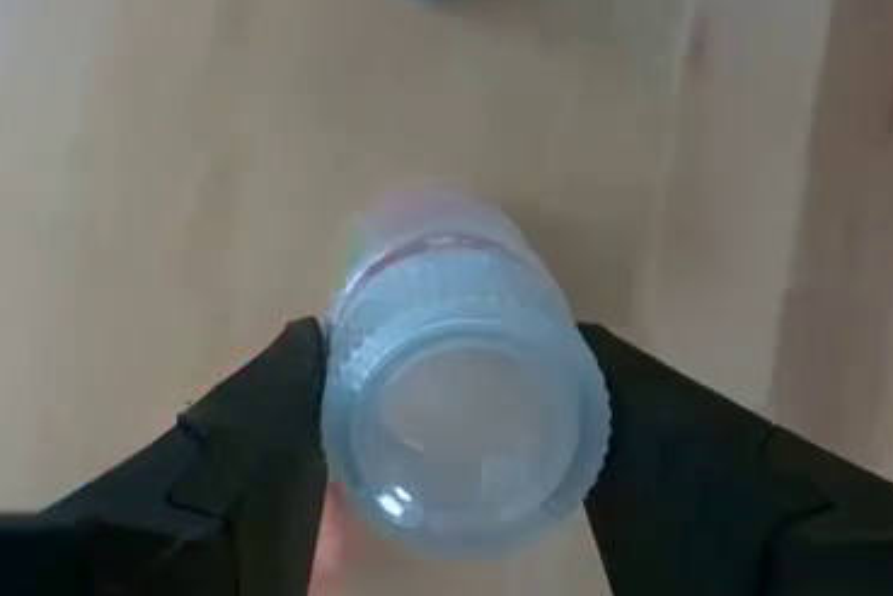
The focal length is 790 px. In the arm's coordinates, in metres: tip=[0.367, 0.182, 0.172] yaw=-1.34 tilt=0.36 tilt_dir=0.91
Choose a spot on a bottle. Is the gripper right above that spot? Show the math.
Bottle: pixel (463, 405)
Spot straight below the gripper: (462, 363)
Gap right in the picture ≈ 0.005 m
Gap up in the picture ≈ 0.002 m
Picture right, in the arm's axes = (cos(yaw), sin(yaw)) = (cos(-1.34), sin(-1.34)) = (0.229, -0.973)
Picture up, in the arm's axes = (-sin(yaw), cos(yaw)) = (0.973, 0.229)
Move = gap right · picture right + gap up · picture up = 0.005 · (0.229, -0.973) + 0.002 · (0.973, 0.229) = (0.003, -0.004) m
New position = tip + move = (0.367, 0.182) + (0.003, -0.004) = (0.370, 0.178) m
Length of the move = √(0.003² + (-0.004)²) = 0.005 m
Lined up (within 0.02 m)? 0.005 < 0.02, so yes
